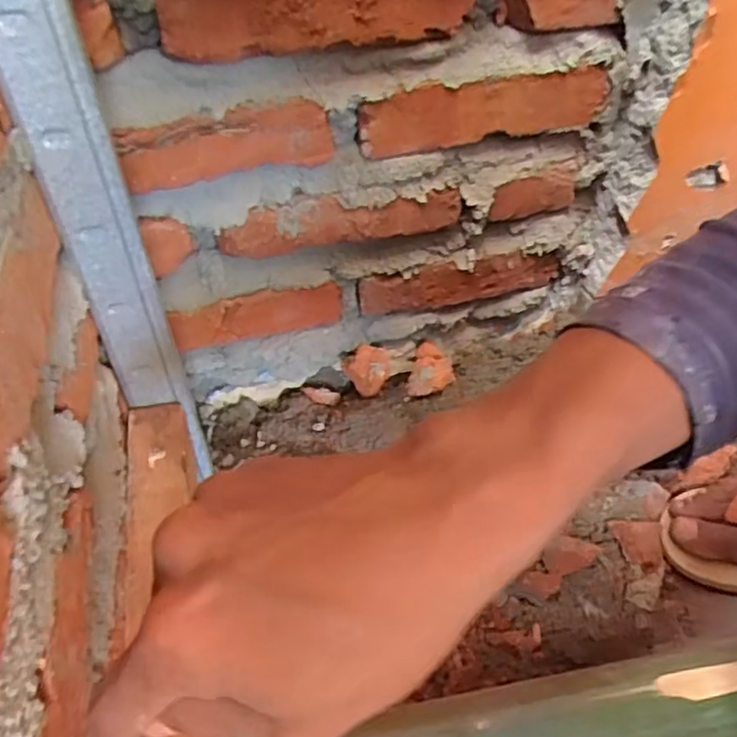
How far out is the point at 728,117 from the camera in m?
0.47

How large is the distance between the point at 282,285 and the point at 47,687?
347mm

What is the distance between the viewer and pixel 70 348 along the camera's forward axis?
31.7 cm

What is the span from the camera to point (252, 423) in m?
0.56

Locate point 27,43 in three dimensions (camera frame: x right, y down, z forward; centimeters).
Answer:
(-14.4, -13.7, 26.4)

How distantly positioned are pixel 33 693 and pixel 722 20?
20.63 inches

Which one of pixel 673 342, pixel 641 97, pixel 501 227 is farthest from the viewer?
pixel 501 227

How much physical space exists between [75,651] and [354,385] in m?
0.36

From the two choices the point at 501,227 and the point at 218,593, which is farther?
the point at 501,227

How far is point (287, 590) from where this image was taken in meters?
0.16

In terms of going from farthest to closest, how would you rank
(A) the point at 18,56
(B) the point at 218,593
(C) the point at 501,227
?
(C) the point at 501,227
(A) the point at 18,56
(B) the point at 218,593

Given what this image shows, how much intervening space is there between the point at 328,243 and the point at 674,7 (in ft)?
0.95

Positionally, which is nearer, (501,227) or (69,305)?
(69,305)

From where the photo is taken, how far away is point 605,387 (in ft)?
0.62

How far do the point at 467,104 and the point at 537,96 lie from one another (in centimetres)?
5.2

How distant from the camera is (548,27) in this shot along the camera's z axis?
1.409 ft

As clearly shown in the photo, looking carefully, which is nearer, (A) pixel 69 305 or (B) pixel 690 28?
(A) pixel 69 305

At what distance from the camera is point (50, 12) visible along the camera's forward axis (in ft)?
0.86

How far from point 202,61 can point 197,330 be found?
20.4 centimetres

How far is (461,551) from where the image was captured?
0.17 meters

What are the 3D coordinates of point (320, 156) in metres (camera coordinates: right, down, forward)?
(-0.034, -0.149, 0.441)

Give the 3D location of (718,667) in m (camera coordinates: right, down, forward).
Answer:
(0.193, 0.165, 0.346)

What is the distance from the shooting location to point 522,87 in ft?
1.47
